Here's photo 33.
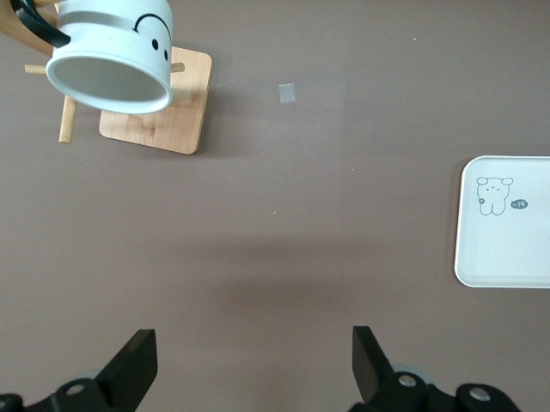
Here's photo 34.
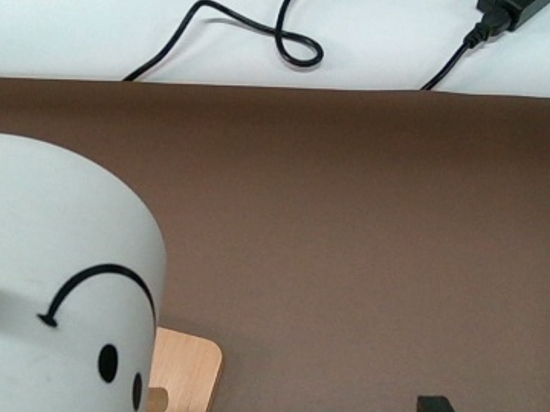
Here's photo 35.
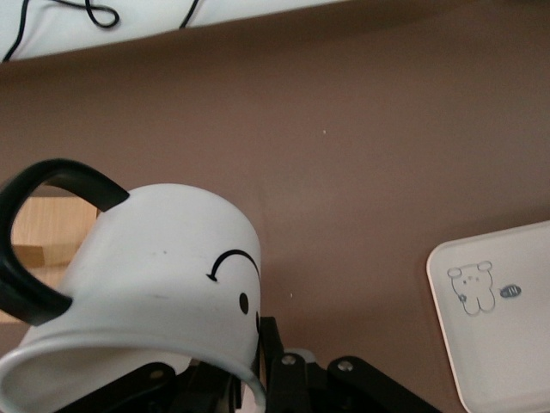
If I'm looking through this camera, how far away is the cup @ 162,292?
111 mm.

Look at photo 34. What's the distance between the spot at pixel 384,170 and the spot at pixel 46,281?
366 mm.

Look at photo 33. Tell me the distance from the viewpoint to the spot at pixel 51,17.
247 mm.

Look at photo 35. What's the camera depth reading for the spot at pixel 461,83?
468 mm.

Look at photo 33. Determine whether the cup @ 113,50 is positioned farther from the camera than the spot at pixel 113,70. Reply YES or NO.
NO.

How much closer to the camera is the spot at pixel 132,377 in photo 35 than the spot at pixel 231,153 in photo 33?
437 mm.

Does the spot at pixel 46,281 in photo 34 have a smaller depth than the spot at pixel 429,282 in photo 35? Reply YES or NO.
YES.

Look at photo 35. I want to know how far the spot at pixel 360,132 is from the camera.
459 mm.

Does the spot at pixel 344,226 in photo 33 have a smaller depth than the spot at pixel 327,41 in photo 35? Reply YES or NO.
NO.

